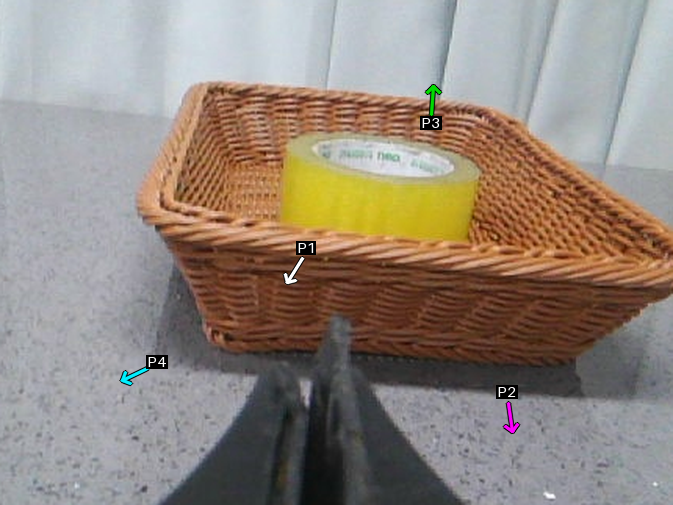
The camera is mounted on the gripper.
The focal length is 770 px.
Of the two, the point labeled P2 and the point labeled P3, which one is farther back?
point labeled P3
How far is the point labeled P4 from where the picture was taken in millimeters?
305
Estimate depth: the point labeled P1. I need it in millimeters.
305
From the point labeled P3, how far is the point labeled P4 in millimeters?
548
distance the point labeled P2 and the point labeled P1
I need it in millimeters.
107
